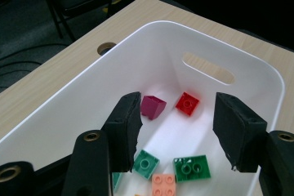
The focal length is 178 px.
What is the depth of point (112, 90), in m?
0.24
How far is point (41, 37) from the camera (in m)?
1.39
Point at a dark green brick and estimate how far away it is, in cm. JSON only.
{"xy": [191, 167], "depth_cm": 25.0}
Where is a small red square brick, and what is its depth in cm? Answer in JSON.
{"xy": [187, 103], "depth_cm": 30.7}
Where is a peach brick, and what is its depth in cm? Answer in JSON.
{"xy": [163, 184], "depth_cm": 23.8}
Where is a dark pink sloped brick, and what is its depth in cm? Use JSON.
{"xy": [153, 107], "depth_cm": 29.9}
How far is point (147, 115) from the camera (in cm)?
30.5
